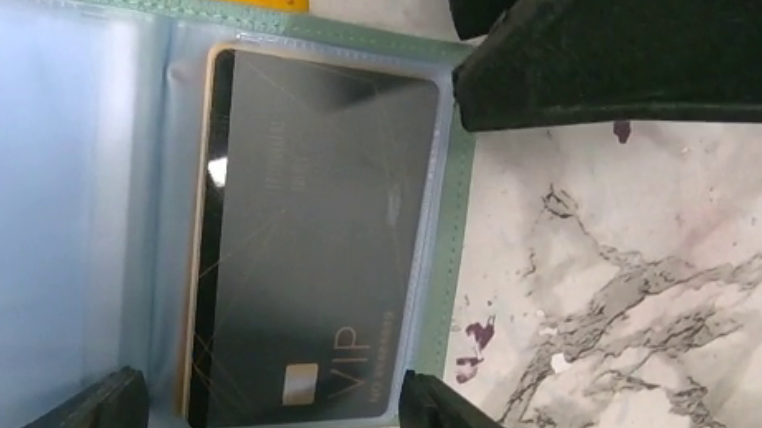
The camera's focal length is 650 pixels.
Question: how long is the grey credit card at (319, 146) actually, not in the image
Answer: 8.4 cm

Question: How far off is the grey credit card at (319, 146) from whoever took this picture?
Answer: 14.3 cm

